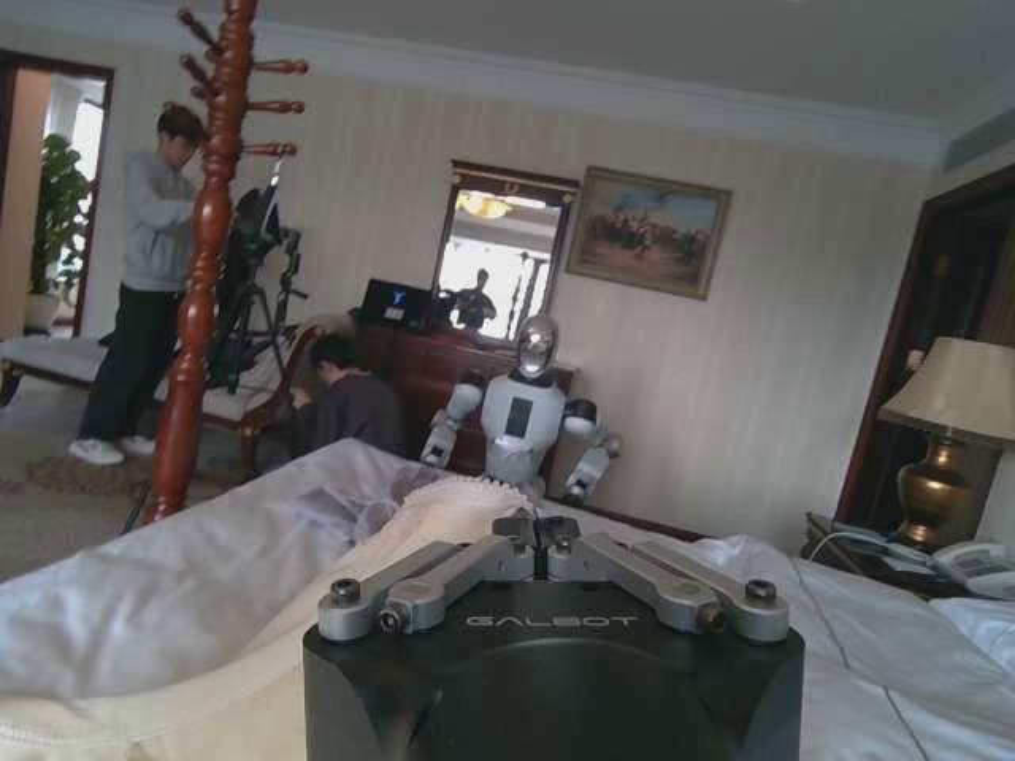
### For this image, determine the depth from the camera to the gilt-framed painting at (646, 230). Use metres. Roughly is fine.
Estimated at 3.47 m.

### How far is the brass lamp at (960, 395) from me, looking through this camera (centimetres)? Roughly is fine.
199 cm, roughly.

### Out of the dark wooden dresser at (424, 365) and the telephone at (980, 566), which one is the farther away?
Looks like the dark wooden dresser.

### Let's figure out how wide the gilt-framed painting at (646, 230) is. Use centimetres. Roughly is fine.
It's about 79 cm across.

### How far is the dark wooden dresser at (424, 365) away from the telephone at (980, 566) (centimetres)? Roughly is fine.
That's roughly 241 cm.

